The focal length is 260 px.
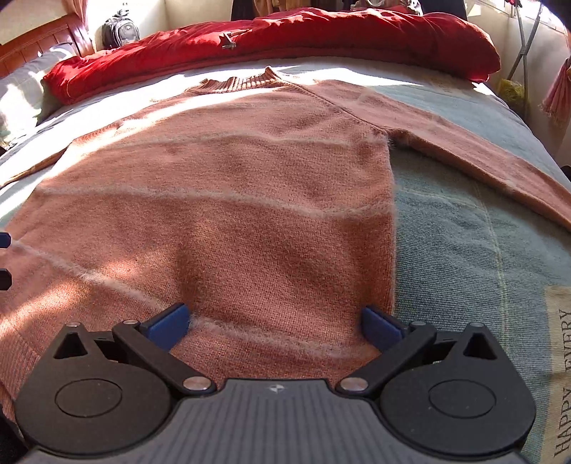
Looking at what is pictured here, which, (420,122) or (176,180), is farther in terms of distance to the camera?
(420,122)

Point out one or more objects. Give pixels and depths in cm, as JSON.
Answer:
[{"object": "bed", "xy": [464, 257], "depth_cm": 15.5}, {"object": "sweater", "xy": [232, 186], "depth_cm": 19.6}]

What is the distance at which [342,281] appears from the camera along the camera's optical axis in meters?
0.143

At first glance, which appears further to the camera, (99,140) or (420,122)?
(99,140)

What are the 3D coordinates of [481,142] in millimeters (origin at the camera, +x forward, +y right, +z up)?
(243, 259, 130)

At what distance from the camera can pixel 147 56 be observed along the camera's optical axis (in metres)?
0.631

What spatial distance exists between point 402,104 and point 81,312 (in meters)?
0.428

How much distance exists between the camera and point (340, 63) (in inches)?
18.94

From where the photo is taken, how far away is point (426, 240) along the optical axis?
0.166 metres

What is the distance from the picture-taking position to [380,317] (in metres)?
0.107

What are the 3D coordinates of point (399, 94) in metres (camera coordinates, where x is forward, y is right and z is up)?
(0.356, 0.205, 0.252)

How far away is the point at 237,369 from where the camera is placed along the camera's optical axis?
120mm

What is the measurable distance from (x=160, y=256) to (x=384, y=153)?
0.192 meters

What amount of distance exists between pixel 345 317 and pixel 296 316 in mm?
26

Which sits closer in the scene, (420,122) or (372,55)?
(420,122)

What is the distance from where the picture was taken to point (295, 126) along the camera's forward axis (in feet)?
0.851

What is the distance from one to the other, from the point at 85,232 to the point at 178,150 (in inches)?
4.90

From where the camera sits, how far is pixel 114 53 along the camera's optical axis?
730 mm
